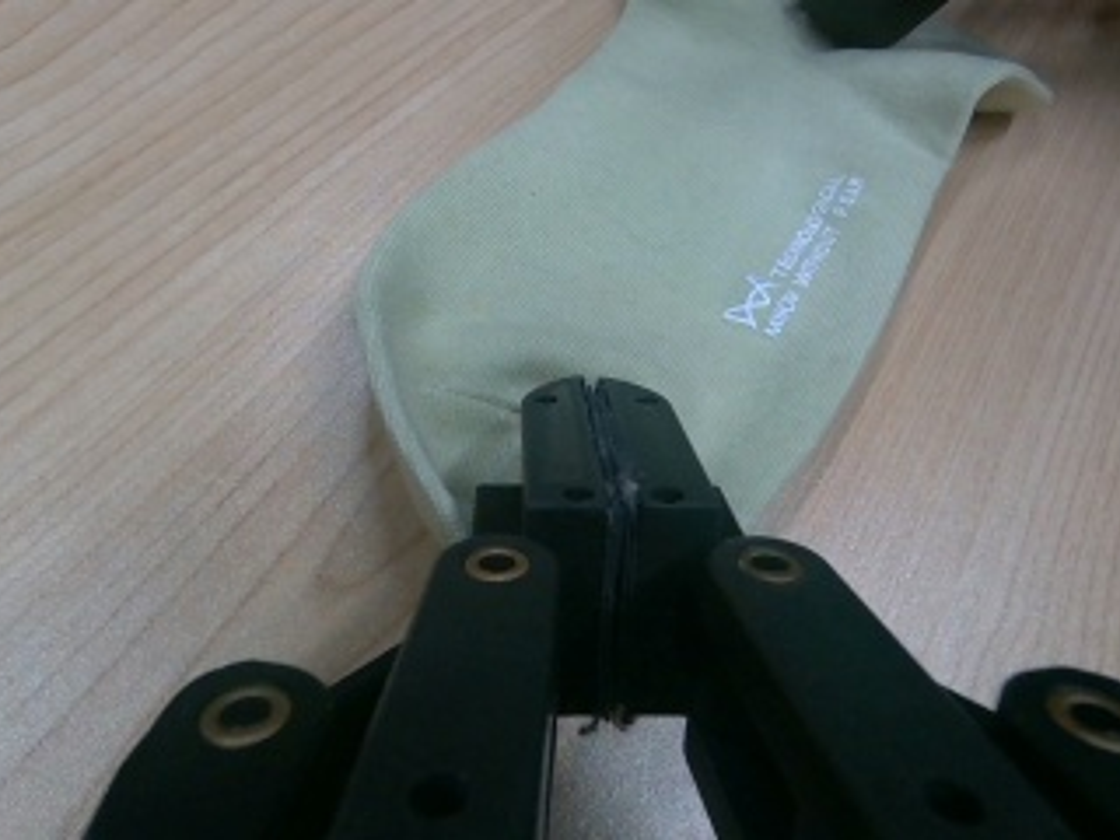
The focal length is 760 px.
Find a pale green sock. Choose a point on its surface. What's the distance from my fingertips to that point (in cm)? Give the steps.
Where the fingertips would meet: pixel (587, 464), depth ≈ 11.2 cm
Pale green sock: pixel (663, 243), depth ≈ 12.7 cm
Ahead = object depth - fingertip depth = 12.7 - 11.2 = 1.5 cm
Right of the fingertips ≈ 1.4 cm
Down from the fingertips ≈ -3.6 cm
Distance = √(ahead² + right² + down²) = √(1.5² + 1.4² + (-3.6)²) = 4.1 cm
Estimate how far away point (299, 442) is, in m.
0.112
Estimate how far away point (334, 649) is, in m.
0.098
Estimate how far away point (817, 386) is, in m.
0.114
